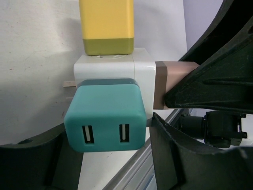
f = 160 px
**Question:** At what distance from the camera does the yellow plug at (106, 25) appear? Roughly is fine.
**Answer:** 12cm

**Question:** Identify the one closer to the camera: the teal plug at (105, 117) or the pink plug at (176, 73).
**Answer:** the teal plug

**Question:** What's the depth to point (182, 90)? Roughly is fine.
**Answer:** 13cm

